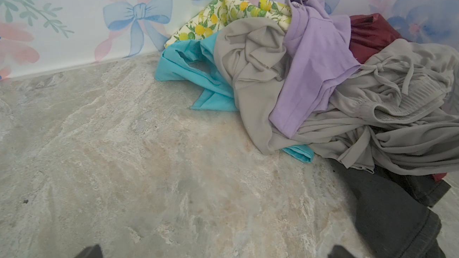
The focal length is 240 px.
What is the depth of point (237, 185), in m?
0.358
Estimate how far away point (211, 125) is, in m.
0.422
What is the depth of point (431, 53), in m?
0.414
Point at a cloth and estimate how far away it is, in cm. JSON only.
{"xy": [373, 33], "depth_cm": 45.9}
